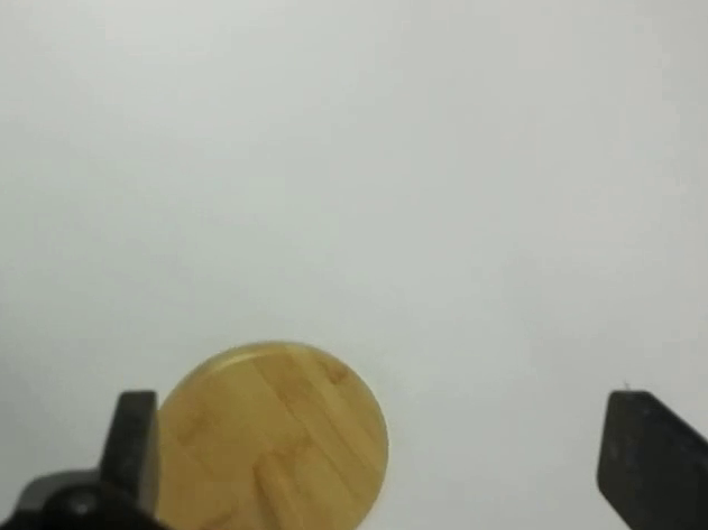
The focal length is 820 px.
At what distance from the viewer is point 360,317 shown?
0.545 metres

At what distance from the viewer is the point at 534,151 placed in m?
0.556

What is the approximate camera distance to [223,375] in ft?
1.681

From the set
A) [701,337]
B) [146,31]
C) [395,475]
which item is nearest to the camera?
[146,31]

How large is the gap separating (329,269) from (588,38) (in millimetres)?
213

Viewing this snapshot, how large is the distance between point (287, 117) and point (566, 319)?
0.796ft

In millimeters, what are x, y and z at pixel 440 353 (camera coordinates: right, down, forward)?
(57, 60, 570)

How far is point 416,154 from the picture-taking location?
530mm

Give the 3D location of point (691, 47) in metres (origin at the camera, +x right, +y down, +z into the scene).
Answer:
(0.209, -0.136, 0.573)

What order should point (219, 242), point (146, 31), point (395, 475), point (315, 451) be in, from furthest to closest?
point (395, 475) → point (315, 451) → point (219, 242) → point (146, 31)

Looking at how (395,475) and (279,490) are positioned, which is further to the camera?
(395,475)

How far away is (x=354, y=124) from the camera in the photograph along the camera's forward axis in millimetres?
513

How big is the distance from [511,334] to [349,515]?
16.6 centimetres

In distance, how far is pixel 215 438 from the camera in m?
0.520

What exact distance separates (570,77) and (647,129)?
0.067 metres

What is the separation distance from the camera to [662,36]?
56.5cm

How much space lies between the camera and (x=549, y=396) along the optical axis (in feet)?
1.990

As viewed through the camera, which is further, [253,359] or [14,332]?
[253,359]

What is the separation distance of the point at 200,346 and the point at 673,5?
0.364 metres

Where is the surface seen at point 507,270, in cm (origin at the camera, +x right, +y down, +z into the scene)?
(9.9, 0.4, 57.1)

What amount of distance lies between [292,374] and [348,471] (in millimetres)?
83

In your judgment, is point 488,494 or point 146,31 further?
point 488,494

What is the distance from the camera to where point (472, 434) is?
1.951 ft
